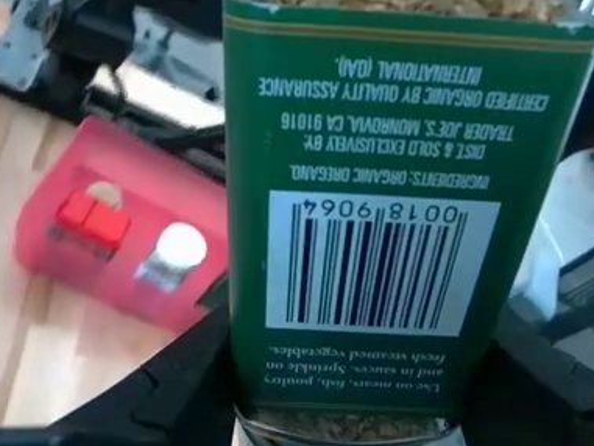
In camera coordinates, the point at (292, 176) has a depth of 7 cm.
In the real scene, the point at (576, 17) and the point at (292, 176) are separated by 4 cm, point to point.
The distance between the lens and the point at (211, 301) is 51 cm.
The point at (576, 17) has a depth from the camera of 6 cm.
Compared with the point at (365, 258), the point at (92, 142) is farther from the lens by 50 cm.
